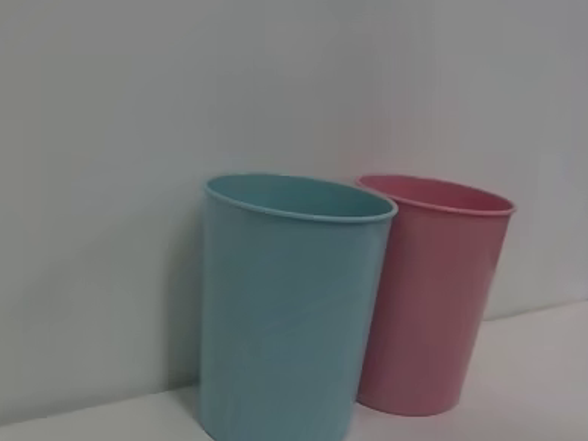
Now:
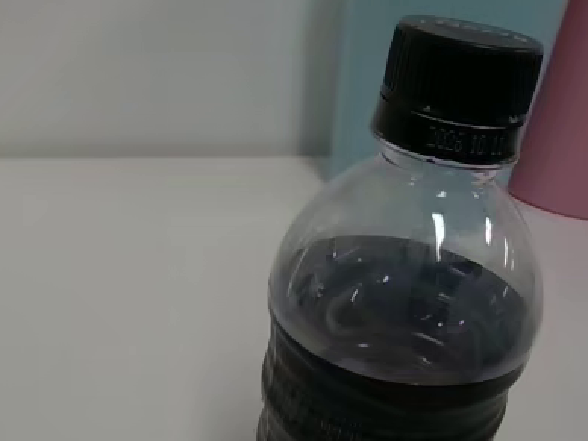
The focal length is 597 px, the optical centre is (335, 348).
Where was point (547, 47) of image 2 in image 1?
[371, 313]
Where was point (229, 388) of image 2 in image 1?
out of view
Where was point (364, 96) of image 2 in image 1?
[228, 360]
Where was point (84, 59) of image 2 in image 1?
out of view
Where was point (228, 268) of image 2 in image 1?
out of view
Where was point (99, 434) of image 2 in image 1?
out of view
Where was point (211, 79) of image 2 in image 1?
[79, 344]
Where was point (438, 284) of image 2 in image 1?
out of view
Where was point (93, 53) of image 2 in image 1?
out of view
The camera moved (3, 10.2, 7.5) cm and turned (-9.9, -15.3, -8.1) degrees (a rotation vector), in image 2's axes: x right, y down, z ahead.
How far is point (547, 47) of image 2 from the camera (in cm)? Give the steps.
Match in image 1: (371, 313)
Lens distortion: small
With the camera's turn undone = (371, 313) rotated by (9.9, 15.3, 8.1) degrees = (553, 220)
Parallax in y = 220 - 47 = 173 px
Pixels from centre = 220 - 348 = -128 px
Depth = (focal length · move down - pixels from centre · move ahead) / parallax = (597 · 10.2 - (-128) · 7.5) / 173 = (6089.4 - (-960)) / 173 = 7049.4 / 173 = 40.7 cm
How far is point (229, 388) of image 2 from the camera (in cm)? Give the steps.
Match in image 1: out of view, so can't triangulate
Estimated depth ≈ 28.9 cm
